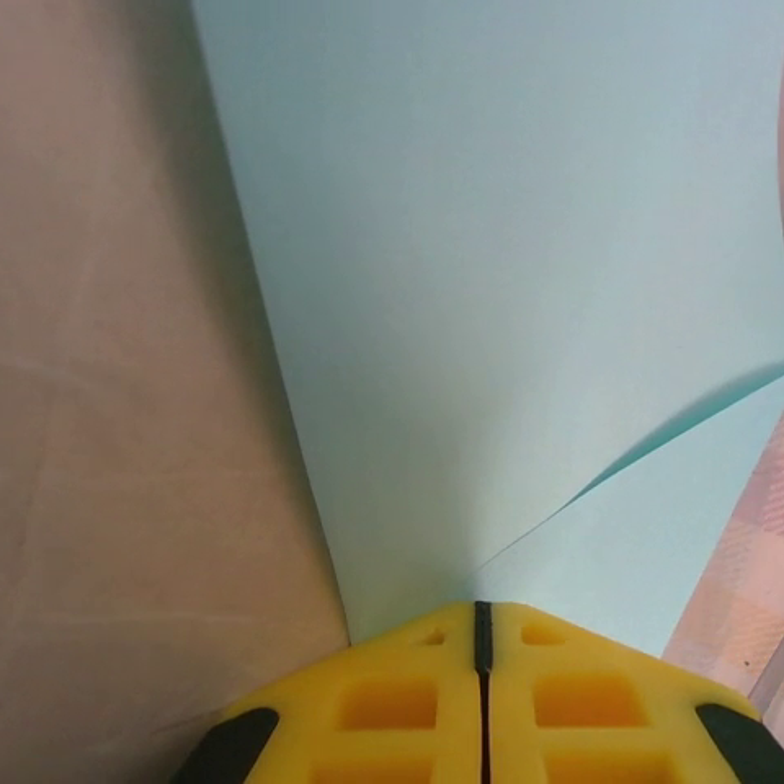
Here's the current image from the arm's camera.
Seen from the gripper's frame, the fingertips reach the paper at pixel <510, 200> by moving 0.3 centimeters right, 6.0 centimeters up and 0.7 centimeters forward.
